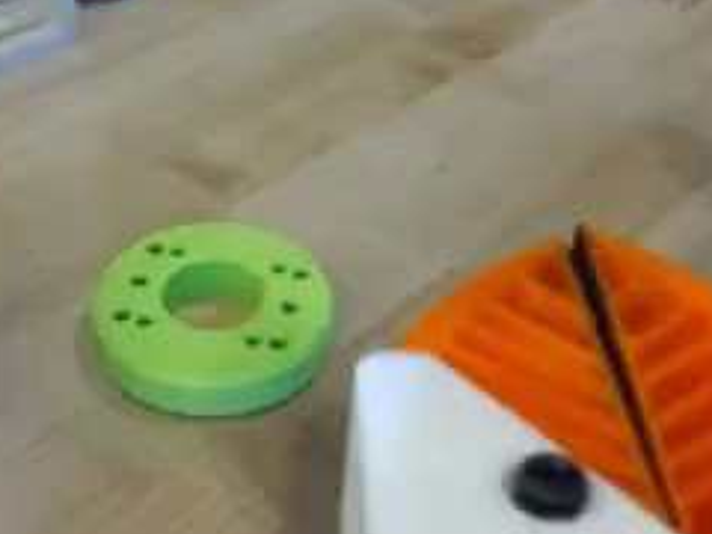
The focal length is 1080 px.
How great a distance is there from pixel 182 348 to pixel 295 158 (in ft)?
0.496

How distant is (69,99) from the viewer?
1.720 ft

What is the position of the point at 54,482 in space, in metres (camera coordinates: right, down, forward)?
(-0.098, 0.070, 0.350)

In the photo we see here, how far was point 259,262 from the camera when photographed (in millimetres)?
410

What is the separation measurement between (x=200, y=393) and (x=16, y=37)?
27.0cm

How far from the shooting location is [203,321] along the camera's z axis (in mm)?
402

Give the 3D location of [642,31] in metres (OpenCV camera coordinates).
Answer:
(0.162, -0.134, 0.616)

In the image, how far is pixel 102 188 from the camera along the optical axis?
18.56 inches

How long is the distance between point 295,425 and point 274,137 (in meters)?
0.179

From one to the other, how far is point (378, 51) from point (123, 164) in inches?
6.52

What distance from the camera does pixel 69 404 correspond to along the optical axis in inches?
14.80

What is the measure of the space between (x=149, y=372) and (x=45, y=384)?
45mm

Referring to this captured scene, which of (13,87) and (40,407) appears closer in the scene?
(40,407)

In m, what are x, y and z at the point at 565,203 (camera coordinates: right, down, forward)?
(0.093, -0.029, 0.487)

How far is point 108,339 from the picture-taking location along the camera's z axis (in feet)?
1.231

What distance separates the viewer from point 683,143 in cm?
53.0

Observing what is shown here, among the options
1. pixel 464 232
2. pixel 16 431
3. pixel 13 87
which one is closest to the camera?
pixel 16 431

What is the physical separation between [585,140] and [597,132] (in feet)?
0.033

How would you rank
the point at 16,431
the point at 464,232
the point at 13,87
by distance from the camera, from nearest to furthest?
the point at 16,431 → the point at 464,232 → the point at 13,87

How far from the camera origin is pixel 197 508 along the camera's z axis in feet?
1.137

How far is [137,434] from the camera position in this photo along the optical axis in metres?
0.368
